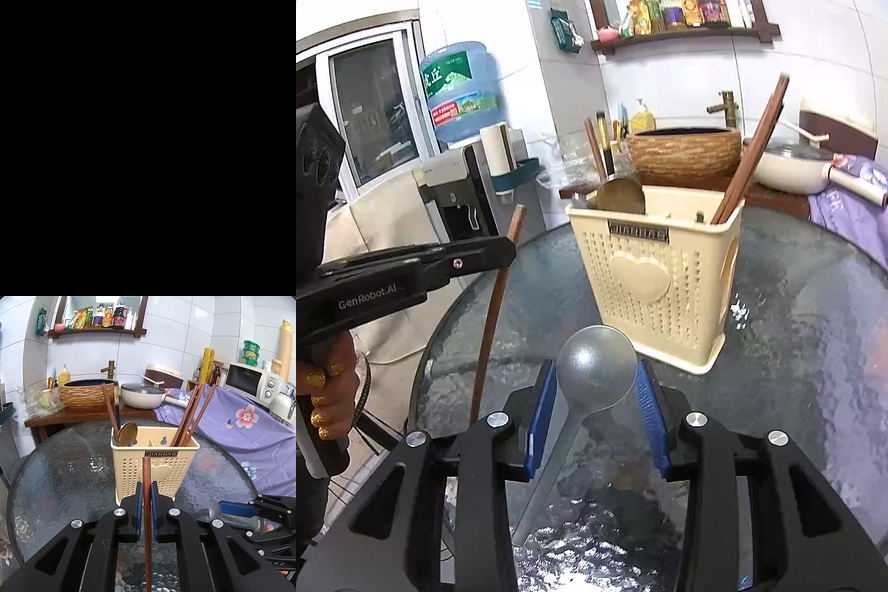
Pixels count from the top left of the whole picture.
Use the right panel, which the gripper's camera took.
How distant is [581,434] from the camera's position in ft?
0.759

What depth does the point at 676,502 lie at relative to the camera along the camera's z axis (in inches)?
6.46

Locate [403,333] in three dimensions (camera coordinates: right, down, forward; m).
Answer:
(-0.790, 0.159, 0.981)

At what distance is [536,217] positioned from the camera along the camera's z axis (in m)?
1.096

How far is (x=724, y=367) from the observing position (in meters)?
0.254

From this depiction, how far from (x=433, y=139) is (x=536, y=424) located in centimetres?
130.0

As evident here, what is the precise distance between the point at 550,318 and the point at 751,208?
0.509 metres

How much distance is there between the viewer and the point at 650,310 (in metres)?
0.249

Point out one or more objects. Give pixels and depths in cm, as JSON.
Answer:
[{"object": "grey metal spoon", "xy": [595, 369], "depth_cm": 12.9}]

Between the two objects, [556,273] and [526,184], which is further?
[526,184]

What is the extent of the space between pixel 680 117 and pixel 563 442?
1.196 meters

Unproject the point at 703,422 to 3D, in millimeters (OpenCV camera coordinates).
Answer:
(33, 38, 73)

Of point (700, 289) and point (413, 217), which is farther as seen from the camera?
point (413, 217)

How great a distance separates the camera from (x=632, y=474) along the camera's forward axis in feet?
0.630

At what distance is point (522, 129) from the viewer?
2.970 feet

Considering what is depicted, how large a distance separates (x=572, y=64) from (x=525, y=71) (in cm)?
20.6

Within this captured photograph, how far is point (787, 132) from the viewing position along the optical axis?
29.02 inches
